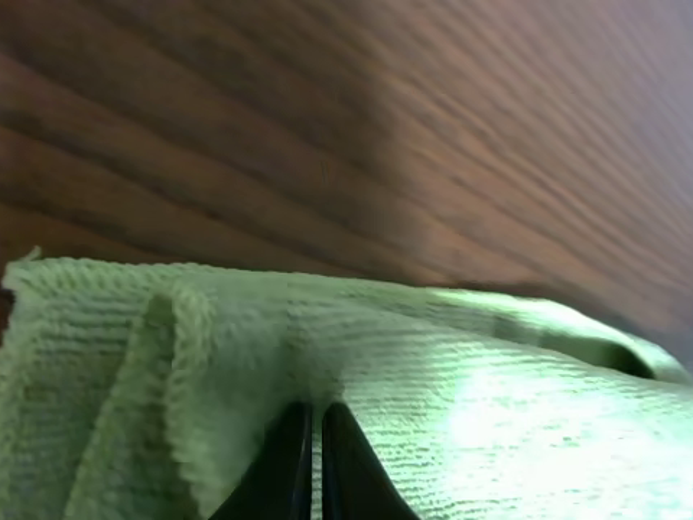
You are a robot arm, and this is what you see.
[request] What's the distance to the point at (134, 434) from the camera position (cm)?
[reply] 7 cm
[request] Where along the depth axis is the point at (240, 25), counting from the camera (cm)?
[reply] 8 cm
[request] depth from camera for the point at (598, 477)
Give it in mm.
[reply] 168 mm
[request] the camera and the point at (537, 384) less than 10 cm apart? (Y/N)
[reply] N
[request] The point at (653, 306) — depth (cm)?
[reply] 24 cm
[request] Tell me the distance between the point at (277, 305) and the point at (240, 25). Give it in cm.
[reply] 5 cm
